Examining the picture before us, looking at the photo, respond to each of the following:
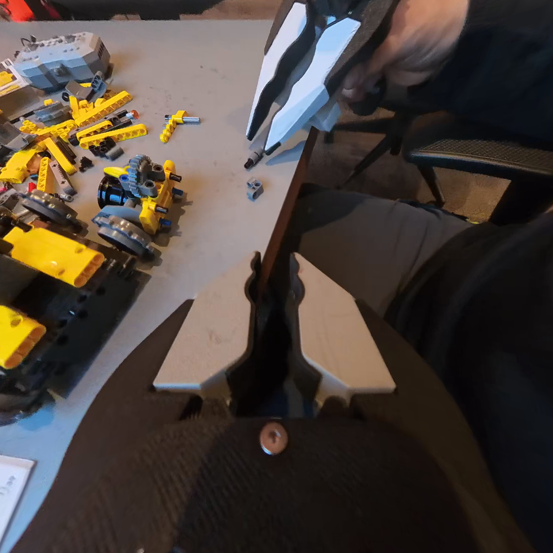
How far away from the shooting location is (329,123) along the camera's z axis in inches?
8.51

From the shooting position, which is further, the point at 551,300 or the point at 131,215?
the point at 131,215

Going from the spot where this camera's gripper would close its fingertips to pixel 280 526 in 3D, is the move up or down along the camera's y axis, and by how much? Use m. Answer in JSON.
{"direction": "down", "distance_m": 0.057}

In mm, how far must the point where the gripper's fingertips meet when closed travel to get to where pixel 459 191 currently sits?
1199

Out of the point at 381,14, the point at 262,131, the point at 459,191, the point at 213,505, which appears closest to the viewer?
the point at 213,505

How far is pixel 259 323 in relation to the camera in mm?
186

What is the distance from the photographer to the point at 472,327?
0.135m

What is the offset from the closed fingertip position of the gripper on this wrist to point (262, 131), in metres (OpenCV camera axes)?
(-0.014, -0.132, 0.083)

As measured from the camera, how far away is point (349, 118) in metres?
1.220

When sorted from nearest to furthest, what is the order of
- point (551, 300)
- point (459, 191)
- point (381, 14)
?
point (551, 300)
point (381, 14)
point (459, 191)

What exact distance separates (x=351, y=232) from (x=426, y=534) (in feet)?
0.853

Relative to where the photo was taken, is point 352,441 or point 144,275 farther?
point 144,275

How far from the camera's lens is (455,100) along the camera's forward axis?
0.752ft

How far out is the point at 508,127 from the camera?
0.235 metres

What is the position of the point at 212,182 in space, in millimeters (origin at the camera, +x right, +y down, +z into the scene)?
(-59, -86, 212)

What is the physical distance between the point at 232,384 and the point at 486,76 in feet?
1.044

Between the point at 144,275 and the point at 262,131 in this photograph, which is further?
the point at 262,131

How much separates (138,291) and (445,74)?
0.326 m

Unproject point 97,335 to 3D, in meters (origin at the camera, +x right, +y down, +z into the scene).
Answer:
(-0.115, 0.038, 0.150)

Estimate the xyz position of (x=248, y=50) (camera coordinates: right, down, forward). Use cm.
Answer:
(-3.8, -30.4, 31.2)

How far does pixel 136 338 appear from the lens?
0.156 metres

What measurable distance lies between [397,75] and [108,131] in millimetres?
308

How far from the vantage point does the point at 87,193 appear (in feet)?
0.729

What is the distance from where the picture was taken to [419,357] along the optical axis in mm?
71

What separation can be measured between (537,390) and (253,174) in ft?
0.736

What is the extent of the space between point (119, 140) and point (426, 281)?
1.121 ft

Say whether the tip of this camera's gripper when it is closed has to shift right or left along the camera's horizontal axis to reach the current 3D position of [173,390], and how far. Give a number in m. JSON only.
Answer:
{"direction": "left", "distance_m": 0.028}
